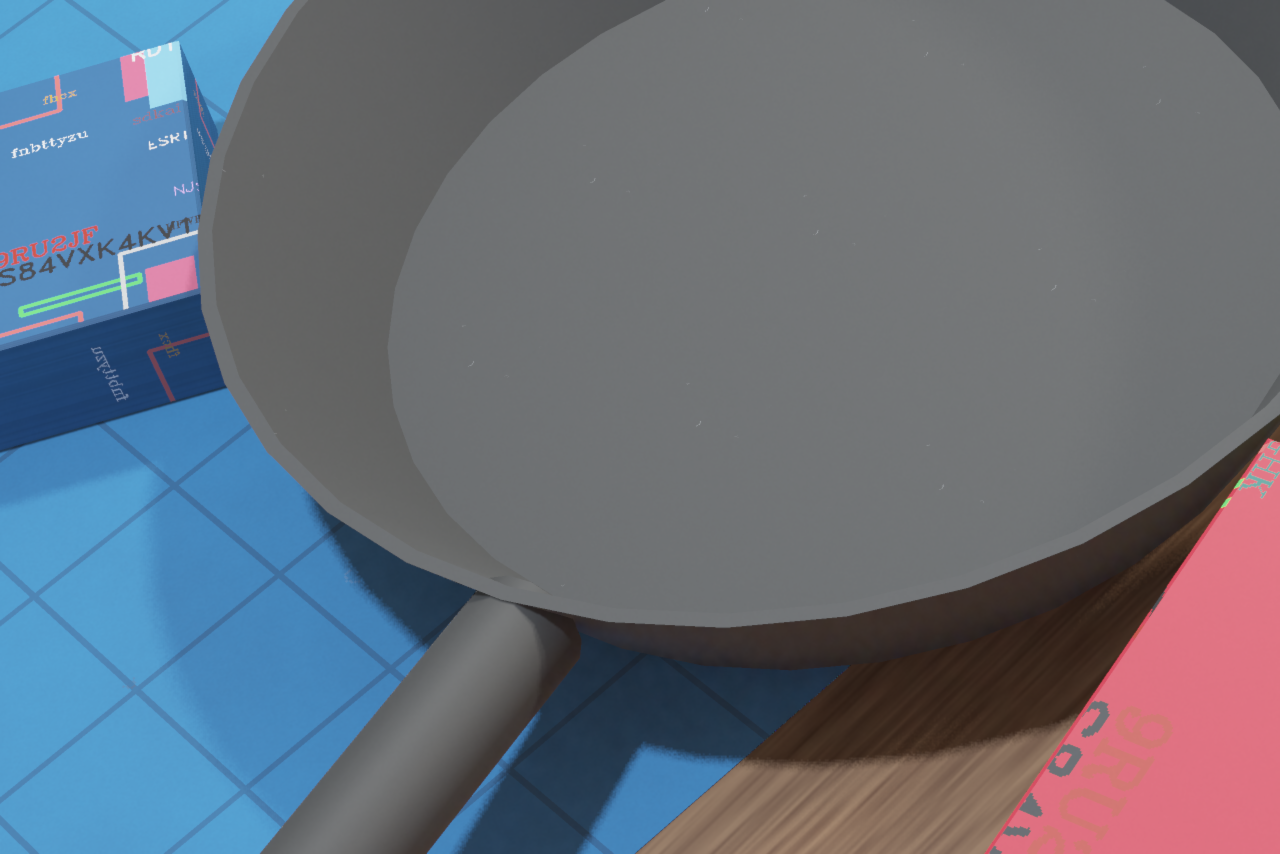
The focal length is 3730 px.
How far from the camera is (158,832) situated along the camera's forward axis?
2.267 ft

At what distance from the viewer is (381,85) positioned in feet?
2.539

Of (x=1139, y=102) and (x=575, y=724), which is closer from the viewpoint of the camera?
(x=575, y=724)

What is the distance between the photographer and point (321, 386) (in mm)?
723

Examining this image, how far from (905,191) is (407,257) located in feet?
0.340

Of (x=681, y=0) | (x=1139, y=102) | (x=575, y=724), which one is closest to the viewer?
(x=575, y=724)

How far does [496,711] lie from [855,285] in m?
0.142

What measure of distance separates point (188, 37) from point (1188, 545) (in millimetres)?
275

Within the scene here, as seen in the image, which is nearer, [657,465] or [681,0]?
[657,465]

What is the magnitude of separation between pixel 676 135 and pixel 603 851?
0.574 ft

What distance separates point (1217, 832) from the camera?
428 millimetres

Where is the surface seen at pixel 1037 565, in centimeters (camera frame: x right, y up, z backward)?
(6.7, -2.3, -63.3)

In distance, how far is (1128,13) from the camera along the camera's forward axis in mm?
769

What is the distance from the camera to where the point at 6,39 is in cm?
84.9

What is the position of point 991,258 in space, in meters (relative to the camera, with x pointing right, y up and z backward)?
(0.069, 0.033, -0.733)

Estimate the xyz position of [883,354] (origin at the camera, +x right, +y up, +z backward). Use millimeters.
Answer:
(47, 14, -723)

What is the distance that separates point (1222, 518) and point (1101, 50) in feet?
1.048

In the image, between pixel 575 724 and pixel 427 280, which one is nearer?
pixel 575 724

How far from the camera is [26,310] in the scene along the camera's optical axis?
29.43 inches

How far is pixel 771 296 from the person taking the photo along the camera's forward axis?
0.739 metres

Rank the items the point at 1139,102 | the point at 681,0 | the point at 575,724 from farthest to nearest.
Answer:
the point at 681,0 → the point at 1139,102 → the point at 575,724

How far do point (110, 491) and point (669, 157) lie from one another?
133 millimetres

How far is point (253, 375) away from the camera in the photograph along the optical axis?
2.310 feet
